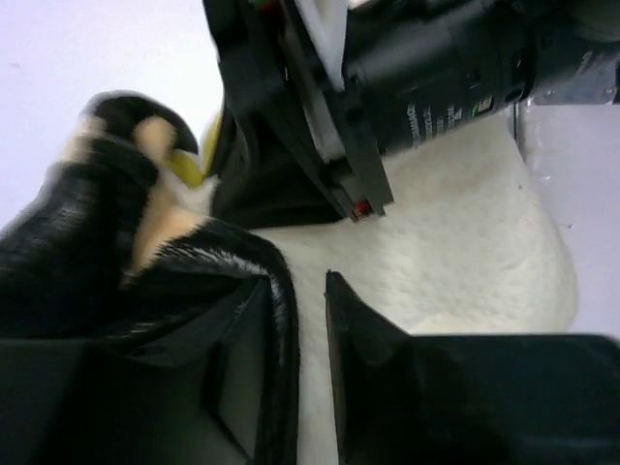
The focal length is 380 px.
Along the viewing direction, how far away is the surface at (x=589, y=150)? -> about 371 mm
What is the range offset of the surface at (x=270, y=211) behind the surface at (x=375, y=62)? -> about 64 mm
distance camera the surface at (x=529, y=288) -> about 256 mm
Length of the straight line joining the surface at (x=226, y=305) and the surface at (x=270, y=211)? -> about 90 mm
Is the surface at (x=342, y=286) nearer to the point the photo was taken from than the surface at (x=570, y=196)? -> yes
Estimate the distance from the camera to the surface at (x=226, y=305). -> about 106 mm
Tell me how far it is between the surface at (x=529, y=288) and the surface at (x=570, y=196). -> about 173 mm
